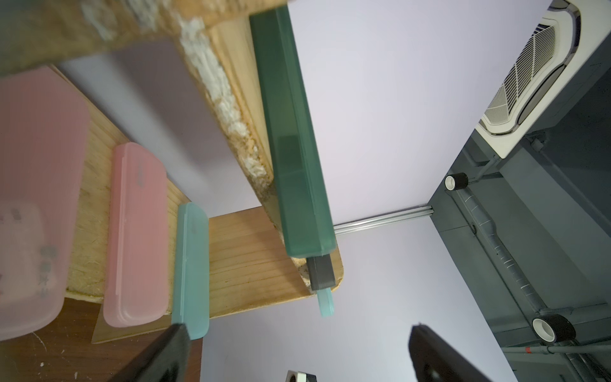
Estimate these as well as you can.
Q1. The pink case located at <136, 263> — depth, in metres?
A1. Around 0.252 m.

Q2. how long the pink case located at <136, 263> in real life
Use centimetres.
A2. I make the pink case located at <136, 263> about 21.2 cm.

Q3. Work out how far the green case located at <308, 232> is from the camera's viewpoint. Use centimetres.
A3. Looks like 10.9 cm.

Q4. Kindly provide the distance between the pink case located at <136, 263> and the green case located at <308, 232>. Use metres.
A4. 0.251 m

